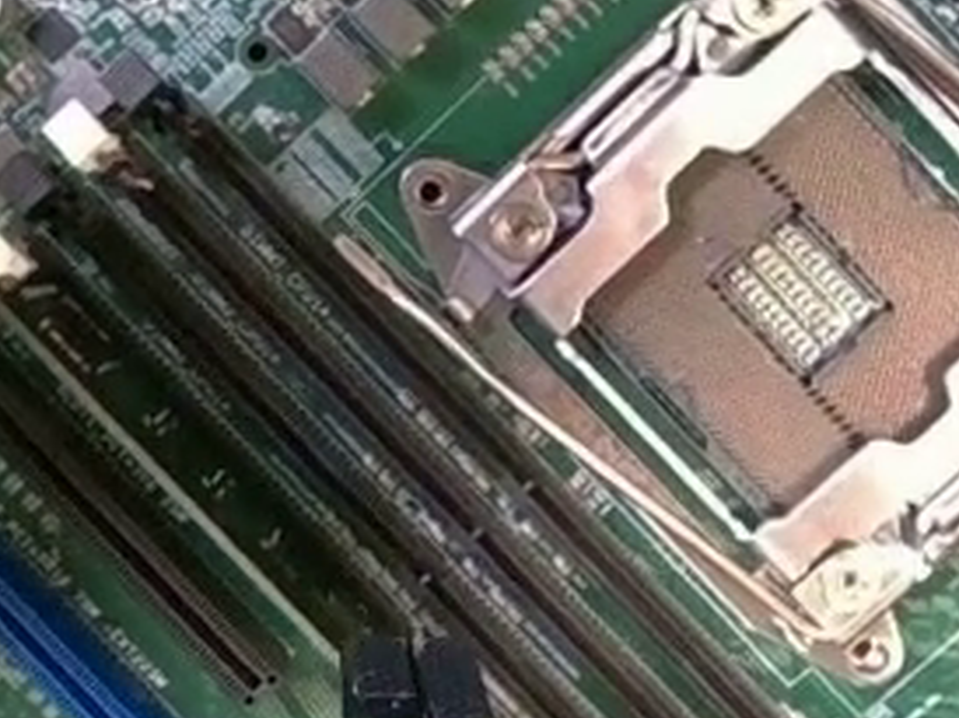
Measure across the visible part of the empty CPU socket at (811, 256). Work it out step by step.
Physical size ≈ 6.3 cm
Edges: (645, 436), (953, 105)
Size in the image = √((953 - 645)² + (436 - 105)²) = 452 px
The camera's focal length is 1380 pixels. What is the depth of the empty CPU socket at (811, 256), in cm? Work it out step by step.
Depth = focal length · physical size / size in the image = 1380 · 6.3 / 452 = 19.2 cm
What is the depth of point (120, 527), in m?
0.199
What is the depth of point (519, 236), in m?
0.195
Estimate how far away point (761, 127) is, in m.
0.188
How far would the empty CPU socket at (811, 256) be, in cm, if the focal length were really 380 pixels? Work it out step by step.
Depth = focal length · physical size / size in the image = 380 · 6.3 / 452 = 5.3 cm
